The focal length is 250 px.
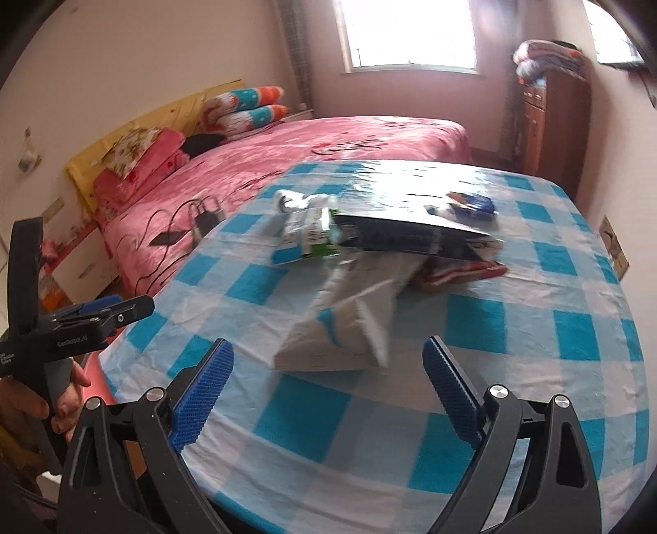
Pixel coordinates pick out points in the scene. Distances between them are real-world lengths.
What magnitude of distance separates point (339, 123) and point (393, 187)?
1.34 m

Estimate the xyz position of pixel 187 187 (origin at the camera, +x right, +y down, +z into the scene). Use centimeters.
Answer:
(-70.9, -41.8, 105.3)

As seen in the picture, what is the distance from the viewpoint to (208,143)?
163.0cm

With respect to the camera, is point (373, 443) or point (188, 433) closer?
point (188, 433)

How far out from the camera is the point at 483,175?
387 millimetres

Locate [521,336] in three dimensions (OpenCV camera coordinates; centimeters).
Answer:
(16.0, 5.4, 16.3)

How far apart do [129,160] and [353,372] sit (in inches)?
67.09

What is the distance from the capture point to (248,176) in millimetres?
887

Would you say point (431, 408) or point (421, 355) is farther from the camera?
point (421, 355)

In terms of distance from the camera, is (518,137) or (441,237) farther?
(518,137)

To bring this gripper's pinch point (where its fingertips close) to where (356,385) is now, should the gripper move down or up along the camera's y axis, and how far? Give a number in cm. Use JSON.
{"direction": "down", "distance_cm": 4.5}

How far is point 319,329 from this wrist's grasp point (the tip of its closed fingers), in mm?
41

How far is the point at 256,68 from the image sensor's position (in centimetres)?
205.0

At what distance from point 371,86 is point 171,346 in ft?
9.37

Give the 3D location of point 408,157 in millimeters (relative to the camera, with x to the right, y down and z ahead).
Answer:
(256, -380, 751)

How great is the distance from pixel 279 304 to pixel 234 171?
3.189 ft

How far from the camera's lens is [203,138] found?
5.278 feet

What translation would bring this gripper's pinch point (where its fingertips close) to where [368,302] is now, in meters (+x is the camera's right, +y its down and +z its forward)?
(0.024, -0.016, 0.037)

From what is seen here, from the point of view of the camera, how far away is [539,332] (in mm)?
159

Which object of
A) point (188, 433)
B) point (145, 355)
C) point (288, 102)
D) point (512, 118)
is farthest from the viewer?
point (288, 102)

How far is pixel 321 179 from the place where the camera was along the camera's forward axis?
1.521 feet

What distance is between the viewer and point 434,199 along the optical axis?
0.34m

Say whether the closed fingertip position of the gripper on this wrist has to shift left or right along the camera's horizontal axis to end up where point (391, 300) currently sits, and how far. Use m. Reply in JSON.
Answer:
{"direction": "right", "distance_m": 0.041}

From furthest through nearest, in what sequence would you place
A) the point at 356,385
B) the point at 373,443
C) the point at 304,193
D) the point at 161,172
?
the point at 161,172, the point at 304,193, the point at 356,385, the point at 373,443

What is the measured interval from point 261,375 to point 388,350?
0.10 metres

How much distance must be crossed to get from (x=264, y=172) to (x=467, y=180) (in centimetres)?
73.5

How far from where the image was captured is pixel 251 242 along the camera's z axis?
1.100 feet
